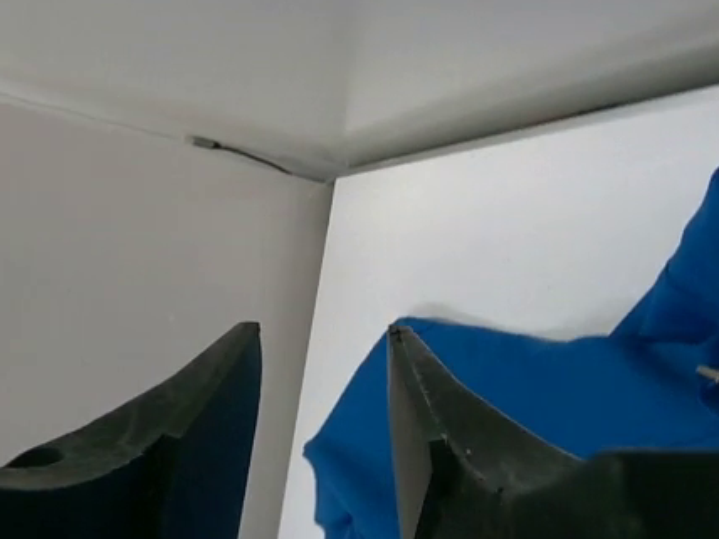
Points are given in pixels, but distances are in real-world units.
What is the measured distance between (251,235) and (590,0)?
1.899 feet

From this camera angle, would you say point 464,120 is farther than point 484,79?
Yes

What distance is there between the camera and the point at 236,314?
85.4 centimetres

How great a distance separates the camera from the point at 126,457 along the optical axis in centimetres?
7.3

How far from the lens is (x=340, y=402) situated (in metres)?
0.730

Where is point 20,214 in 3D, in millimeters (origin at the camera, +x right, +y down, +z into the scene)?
(-382, -63, 731)

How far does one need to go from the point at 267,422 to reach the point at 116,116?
429mm

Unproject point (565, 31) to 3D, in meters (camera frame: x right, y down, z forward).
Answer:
(0.124, -0.144, 0.393)

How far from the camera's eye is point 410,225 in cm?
70.6

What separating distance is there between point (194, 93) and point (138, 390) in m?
0.373

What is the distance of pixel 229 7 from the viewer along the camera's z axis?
0.433 m

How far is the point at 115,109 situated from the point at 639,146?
1.838 ft

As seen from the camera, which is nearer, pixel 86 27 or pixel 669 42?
pixel 669 42

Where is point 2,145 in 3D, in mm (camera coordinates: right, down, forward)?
(-398, -139, 720)

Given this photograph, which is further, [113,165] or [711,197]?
[113,165]

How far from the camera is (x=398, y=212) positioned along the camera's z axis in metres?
0.732

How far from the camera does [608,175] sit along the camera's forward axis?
487 millimetres

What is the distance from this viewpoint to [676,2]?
1.131ft

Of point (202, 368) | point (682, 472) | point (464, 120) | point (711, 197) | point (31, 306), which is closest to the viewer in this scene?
point (682, 472)

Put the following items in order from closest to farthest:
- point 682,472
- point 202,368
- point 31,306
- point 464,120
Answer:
point 682,472 < point 202,368 < point 464,120 < point 31,306

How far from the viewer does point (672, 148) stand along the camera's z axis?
0.445 m

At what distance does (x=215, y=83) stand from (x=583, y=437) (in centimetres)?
42.5

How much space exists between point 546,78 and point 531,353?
20.3 cm
